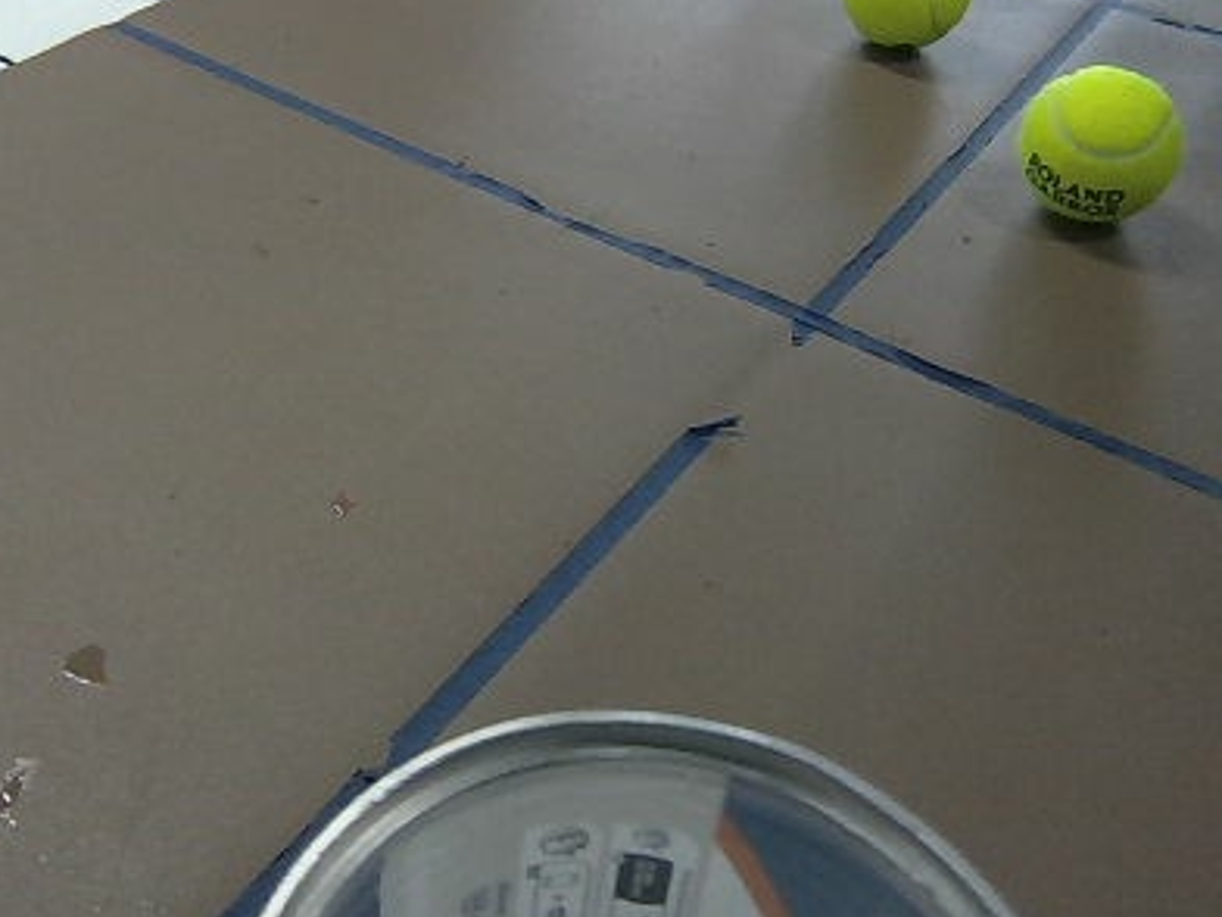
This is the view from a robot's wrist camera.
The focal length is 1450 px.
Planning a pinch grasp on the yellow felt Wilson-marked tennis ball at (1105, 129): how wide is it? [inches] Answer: Looks like 2.6 in.
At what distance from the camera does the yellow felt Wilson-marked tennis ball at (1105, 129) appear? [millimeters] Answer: 612 mm.
